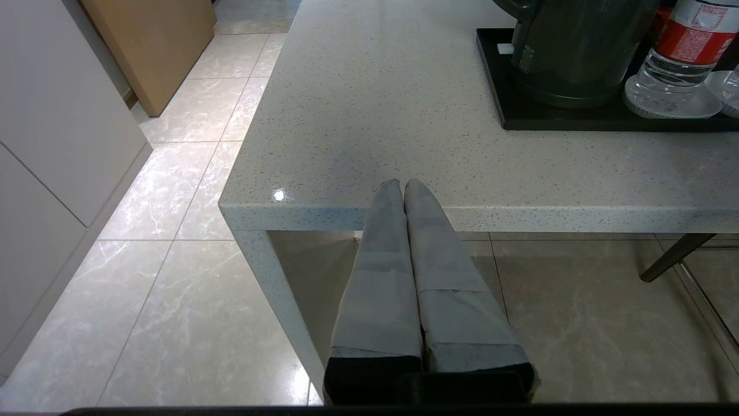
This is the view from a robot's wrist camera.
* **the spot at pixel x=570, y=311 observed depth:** 124.4 cm.
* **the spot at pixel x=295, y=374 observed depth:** 119.0 cm.
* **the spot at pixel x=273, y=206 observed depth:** 41.1 cm.
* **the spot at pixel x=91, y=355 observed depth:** 128.3 cm.
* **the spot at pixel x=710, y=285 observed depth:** 127.1 cm.
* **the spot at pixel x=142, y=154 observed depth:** 197.3 cm.
